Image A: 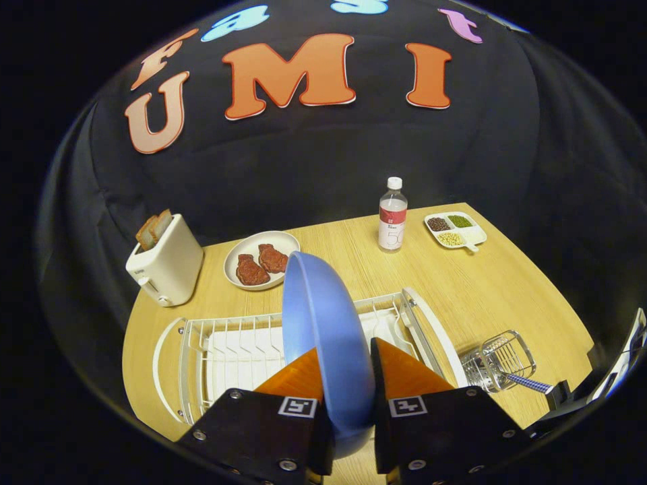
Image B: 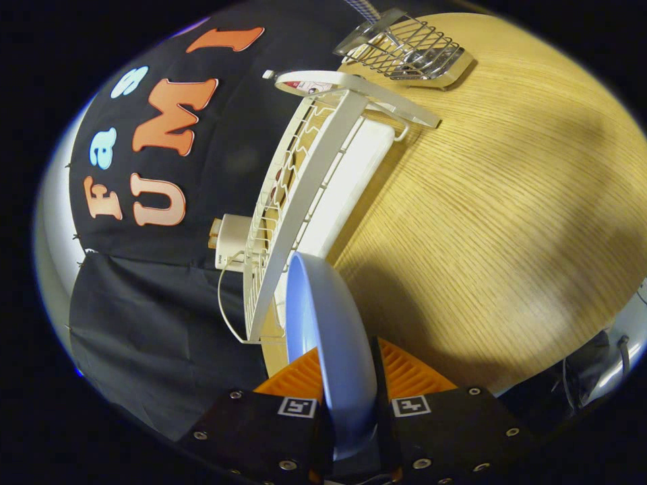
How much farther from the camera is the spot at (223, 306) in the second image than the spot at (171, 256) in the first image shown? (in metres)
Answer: 0.498 metres
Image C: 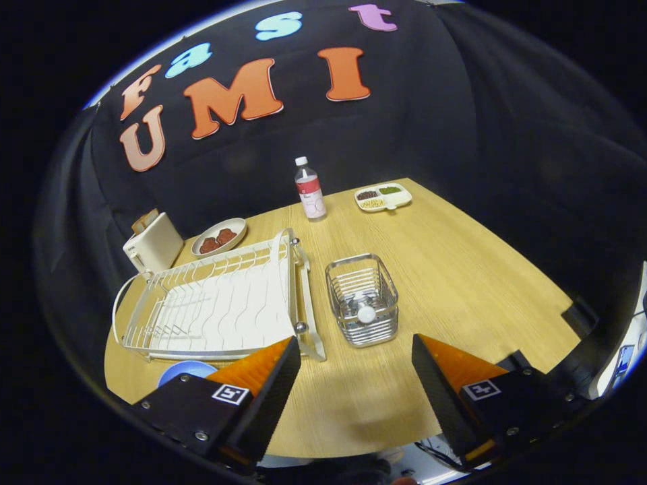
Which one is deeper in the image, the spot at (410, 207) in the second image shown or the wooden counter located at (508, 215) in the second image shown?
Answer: the spot at (410, 207) in the second image shown
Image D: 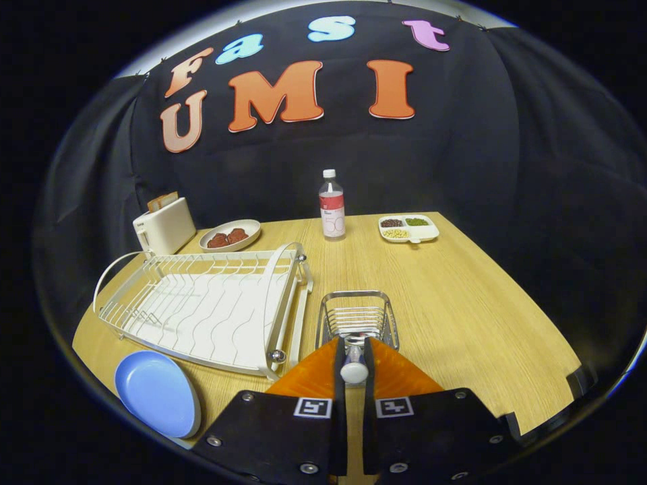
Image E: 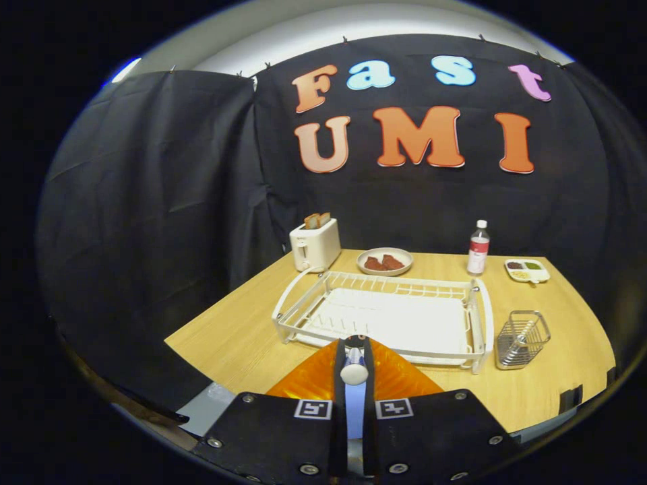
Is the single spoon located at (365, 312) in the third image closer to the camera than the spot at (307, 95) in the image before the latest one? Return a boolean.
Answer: true
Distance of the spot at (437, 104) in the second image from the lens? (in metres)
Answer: approximately 0.127 metres
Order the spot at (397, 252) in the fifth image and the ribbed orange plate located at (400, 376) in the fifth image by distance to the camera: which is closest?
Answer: the ribbed orange plate located at (400, 376) in the fifth image
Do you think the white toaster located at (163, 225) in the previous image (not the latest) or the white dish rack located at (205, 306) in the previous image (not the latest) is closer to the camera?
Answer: the white dish rack
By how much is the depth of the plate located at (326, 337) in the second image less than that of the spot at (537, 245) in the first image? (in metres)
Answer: 0.517 metres
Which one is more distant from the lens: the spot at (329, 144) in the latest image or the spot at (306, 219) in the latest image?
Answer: the spot at (329, 144) in the latest image
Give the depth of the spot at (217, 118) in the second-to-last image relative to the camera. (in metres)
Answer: approximately 0.625 metres
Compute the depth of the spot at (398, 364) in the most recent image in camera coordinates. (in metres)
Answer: approximately 0.095 metres
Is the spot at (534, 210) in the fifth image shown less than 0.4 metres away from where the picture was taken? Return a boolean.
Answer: false
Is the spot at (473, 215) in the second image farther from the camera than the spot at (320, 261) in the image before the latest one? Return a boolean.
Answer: false
